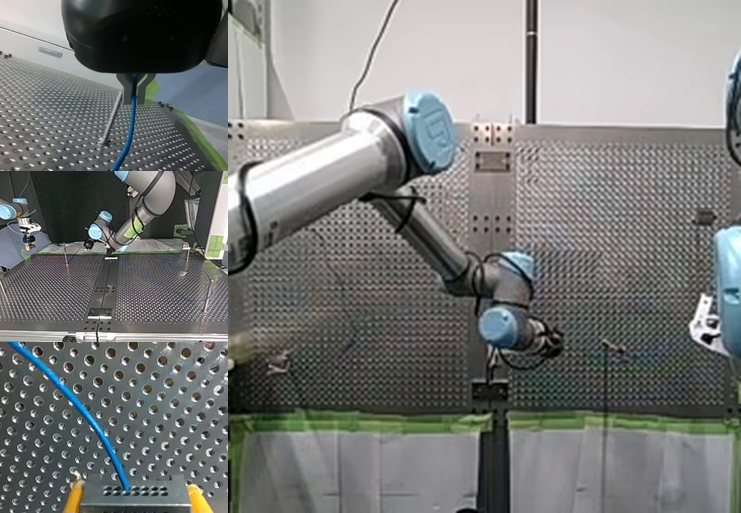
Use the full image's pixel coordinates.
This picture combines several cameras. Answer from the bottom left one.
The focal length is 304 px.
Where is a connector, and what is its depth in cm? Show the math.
Location: (136, 506)
Endpoints: (80, 499), (189, 499)
Apparent size = 189 − 80 = 109 px
Real size ≈ 4.0 cm
Distance from the camera = focal length × real size / apparent size = 304 × 4.0 / 109 = 11.2 cm
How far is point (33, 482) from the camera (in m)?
0.331
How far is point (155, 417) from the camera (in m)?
0.287
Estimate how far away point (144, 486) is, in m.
0.121
